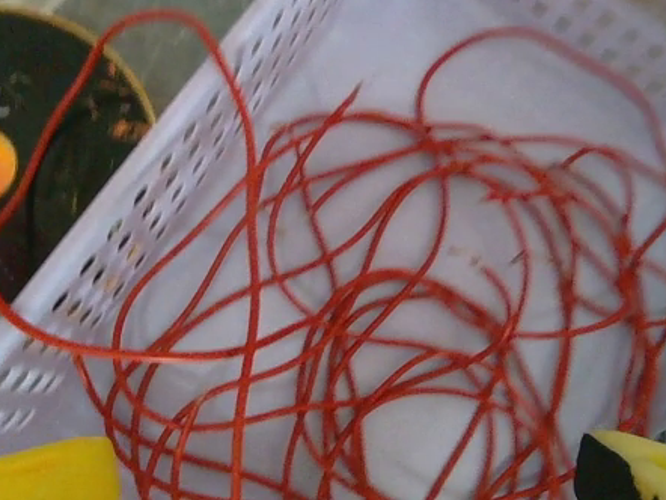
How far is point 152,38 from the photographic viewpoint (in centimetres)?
29.3

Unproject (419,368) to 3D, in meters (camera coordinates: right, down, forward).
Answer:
(0.040, 0.055, 0.274)

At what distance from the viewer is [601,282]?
0.297 m

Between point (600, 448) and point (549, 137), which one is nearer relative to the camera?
point (600, 448)

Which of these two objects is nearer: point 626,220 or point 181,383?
point 181,383

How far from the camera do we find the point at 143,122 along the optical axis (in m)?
0.262

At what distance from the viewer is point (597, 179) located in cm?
30.8

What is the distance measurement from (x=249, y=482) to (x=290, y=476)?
0.017 meters

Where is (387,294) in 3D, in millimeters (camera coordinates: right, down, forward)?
(26, 21, 279)

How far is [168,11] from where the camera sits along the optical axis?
11.69 inches

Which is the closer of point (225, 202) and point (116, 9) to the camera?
point (225, 202)

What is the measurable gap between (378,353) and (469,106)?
0.138 metres

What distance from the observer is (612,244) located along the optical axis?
0.302 m

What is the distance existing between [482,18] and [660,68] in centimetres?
9.4

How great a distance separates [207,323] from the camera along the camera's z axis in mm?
261

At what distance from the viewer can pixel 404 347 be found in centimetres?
27.5

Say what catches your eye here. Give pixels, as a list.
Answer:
- red cables [357,335]

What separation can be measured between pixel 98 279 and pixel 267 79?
112 millimetres
